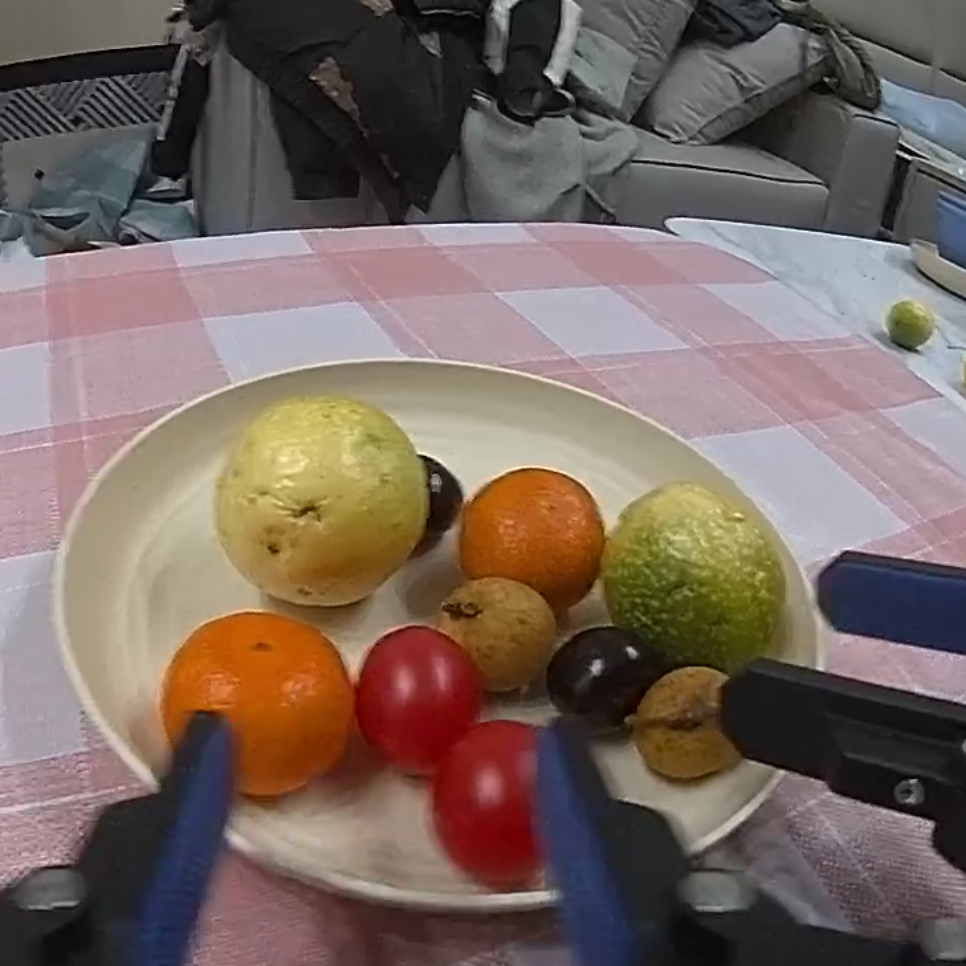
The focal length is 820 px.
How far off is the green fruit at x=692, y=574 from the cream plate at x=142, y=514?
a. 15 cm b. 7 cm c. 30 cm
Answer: a
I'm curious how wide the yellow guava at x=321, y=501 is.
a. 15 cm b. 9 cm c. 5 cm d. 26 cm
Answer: c
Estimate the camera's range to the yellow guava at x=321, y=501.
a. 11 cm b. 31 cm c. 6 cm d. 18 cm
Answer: d
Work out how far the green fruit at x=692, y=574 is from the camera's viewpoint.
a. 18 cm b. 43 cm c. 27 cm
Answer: a
